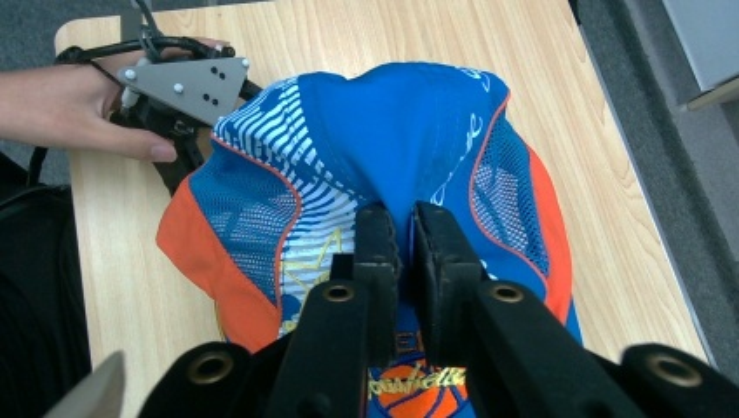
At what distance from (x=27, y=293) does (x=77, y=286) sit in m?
0.039

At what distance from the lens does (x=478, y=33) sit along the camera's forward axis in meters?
0.454

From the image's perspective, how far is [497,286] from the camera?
75 mm

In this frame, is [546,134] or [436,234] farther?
[546,134]

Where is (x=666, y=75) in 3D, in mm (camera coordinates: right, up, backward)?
(926, 413, -1169)

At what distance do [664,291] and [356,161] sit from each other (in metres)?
0.463

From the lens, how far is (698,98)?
3.680ft

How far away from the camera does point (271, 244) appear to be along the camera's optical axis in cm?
13.5

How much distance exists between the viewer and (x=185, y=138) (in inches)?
11.81

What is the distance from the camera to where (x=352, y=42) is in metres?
0.427

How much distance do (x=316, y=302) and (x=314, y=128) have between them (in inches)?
2.75

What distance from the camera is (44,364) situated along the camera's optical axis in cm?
34.6

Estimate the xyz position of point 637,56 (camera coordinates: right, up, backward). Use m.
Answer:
(0.842, 0.478, -1.180)

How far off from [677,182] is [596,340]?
3.270 ft

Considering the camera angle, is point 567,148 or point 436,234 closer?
point 436,234

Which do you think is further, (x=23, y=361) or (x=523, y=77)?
(x=523, y=77)

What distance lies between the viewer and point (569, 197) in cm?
42.5
